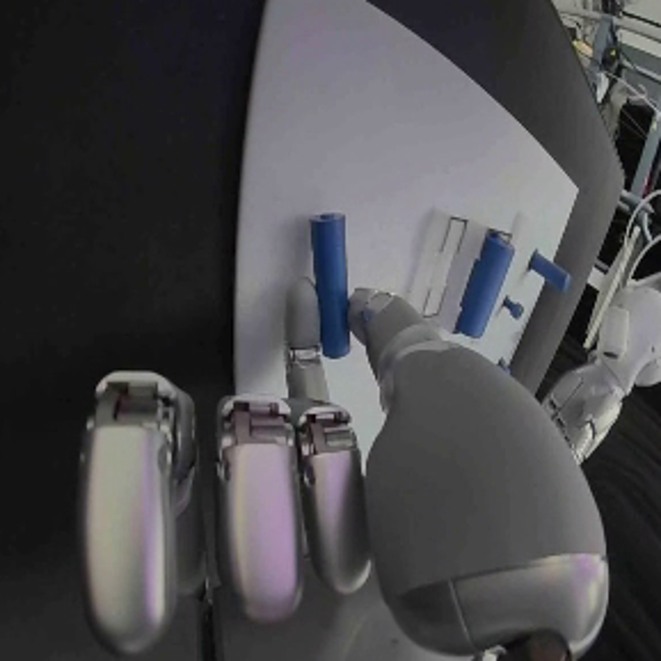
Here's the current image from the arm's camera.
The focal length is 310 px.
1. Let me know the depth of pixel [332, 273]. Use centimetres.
Depth: 12.7 cm.
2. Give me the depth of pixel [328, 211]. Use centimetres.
It's about 13.8 cm away.
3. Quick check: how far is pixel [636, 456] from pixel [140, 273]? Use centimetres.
The distance is about 239.7 cm.
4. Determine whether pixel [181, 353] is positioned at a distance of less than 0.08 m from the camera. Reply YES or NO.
NO
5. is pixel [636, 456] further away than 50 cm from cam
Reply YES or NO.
YES
